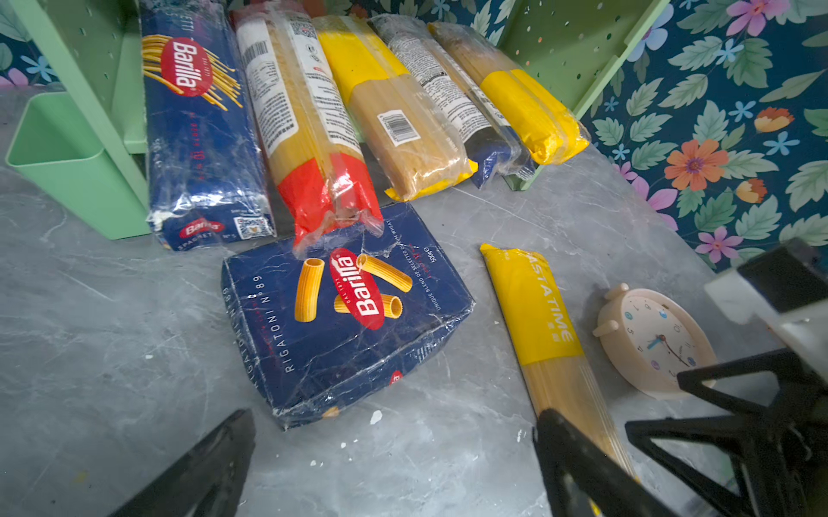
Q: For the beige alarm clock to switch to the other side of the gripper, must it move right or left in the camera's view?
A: left
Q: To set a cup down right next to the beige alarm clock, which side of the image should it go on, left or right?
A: right
